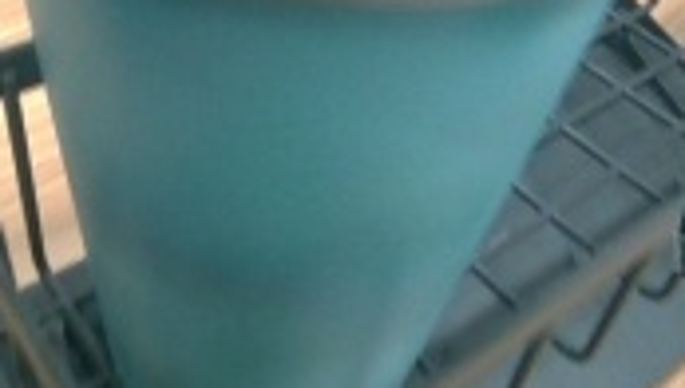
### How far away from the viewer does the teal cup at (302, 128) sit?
9.0 cm

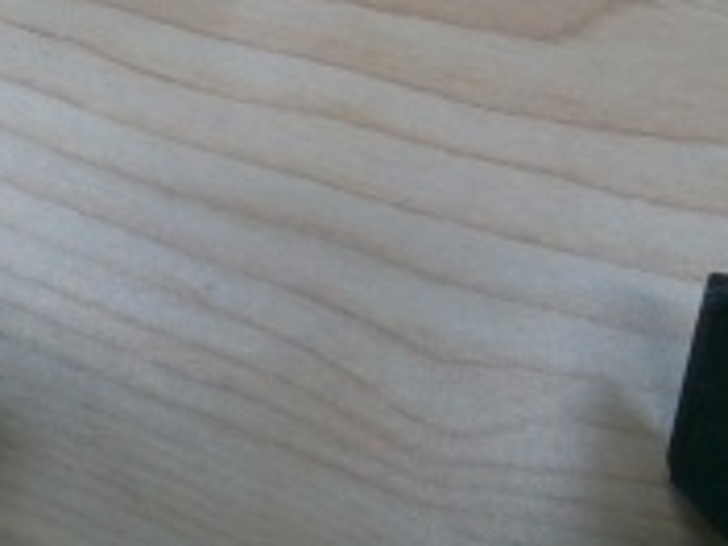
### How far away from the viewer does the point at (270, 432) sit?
10.4 cm

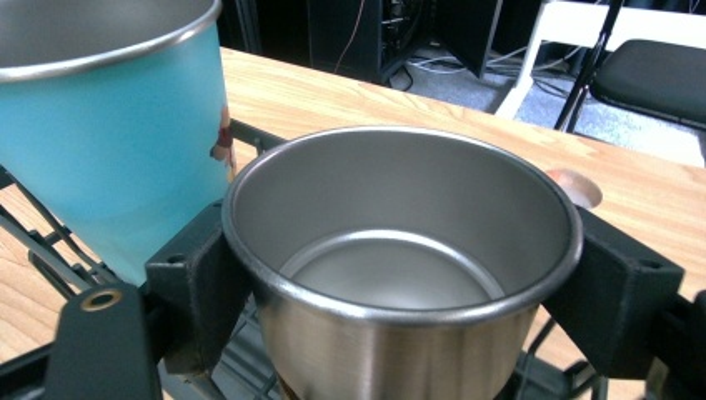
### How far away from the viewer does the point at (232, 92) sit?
41.4 cm

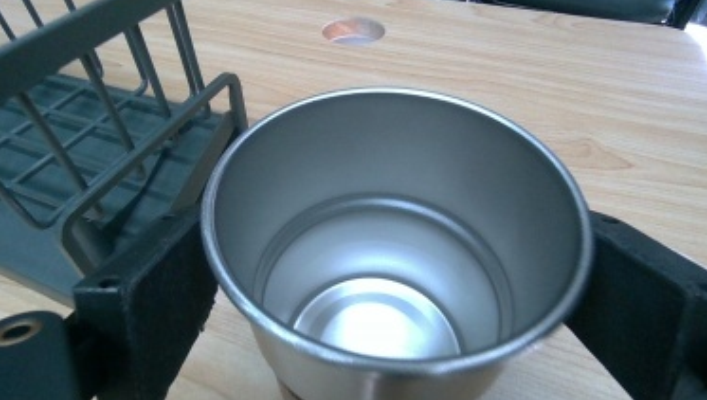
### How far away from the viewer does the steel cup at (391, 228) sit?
12.9 cm

